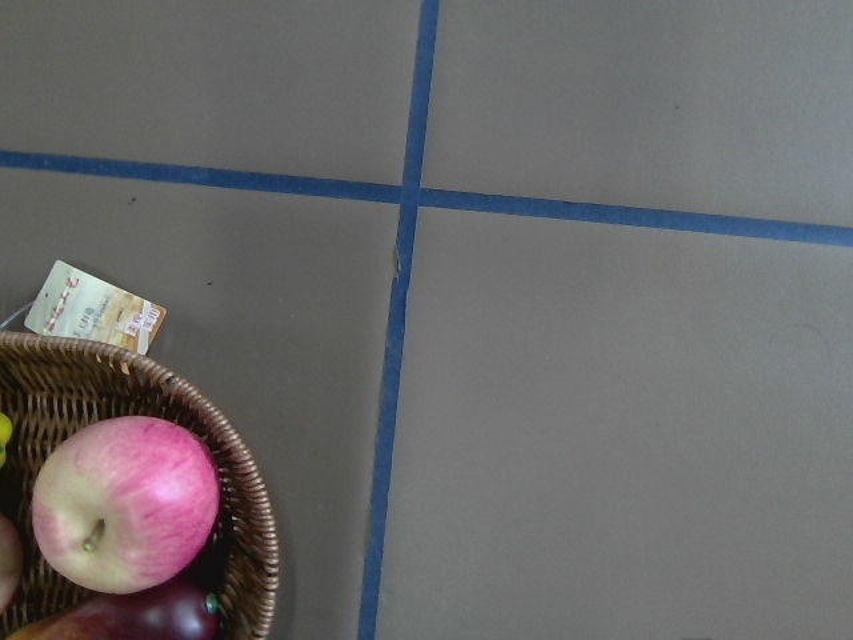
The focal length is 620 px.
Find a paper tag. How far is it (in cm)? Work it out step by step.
Location: (96, 307)
Endpoints: (39, 293), (151, 344)
Apparent size = sqrt((151 - 39)^2 + (344 - 293)^2) = 123 px
Real size: about 7.3 cm
Distance from the camera = focal length * real size / apparent size = 620 * 7.3 / 123 = 36.8 cm
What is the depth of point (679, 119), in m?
0.334
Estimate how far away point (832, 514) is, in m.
0.338
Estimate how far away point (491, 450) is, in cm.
34.8
